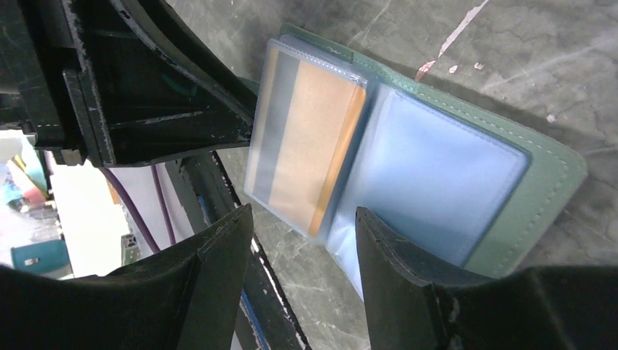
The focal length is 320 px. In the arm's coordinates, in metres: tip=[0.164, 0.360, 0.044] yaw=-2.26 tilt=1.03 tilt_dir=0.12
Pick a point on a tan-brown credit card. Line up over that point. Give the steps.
Tan-brown credit card: pixel (310, 138)
Spot straight below the gripper: (323, 207)
Gap right in the image ≈ -0.005 m
Gap up in the image ≈ 0.035 m
Image right, in the arm's axes = (cos(yaw), sin(yaw)) = (cos(-2.26), sin(-2.26)) = (-0.636, -0.772)
Image up, in the arm's axes = (-sin(yaw), cos(yaw)) = (0.772, -0.636)
Move = gap right × image right + gap up × image up = -0.005 × (-0.636, -0.772) + 0.035 × (0.772, -0.636) = (0.030, -0.018) m
Target = tip + move = (0.164, 0.360) + (0.030, -0.018) = (0.194, 0.342) m
Length of the move = √(0.030² + (-0.018)²) = 0.035 m
Lined up to begin with (within 0.02 m)? 0.035 ≥ 0.02, so no
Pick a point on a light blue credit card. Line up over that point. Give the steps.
Light blue credit card: pixel (437, 175)
Spot straight below the gripper: (323, 207)
Gap right in the image ≈ 0.054 m
Gap up in the image ≈ 0.025 m
Image right, in the arm's axes = (cos(yaw), sin(yaw)) = (cos(-2.26), sin(-2.26)) = (-0.636, -0.772)
Image up, in the arm's axes = (-sin(yaw), cos(yaw)) = (0.772, -0.636)
Move = gap right × image right + gap up × image up = 0.054 × (-0.636, -0.772) + 0.025 × (0.772, -0.636) = (-0.015, -0.058) m
Target = tip + move = (0.164, 0.360) + (-0.015, -0.058) = (0.149, 0.302) m
Length of the move = √((-0.015)² + (-0.058)²) = 0.060 m
Lined up to begin with (within 0.02 m)? 0.060 ≥ 0.02, so no
